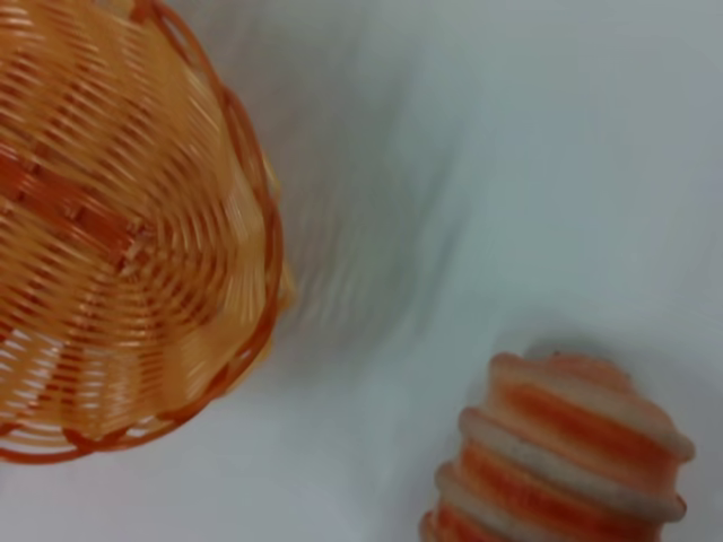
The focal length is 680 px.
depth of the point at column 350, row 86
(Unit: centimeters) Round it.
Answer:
22
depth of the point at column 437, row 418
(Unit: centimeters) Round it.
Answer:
21
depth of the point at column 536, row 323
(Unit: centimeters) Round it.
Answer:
20
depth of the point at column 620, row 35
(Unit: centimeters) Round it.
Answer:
20
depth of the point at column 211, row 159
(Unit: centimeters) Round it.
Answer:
21
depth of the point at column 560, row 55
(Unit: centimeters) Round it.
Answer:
20
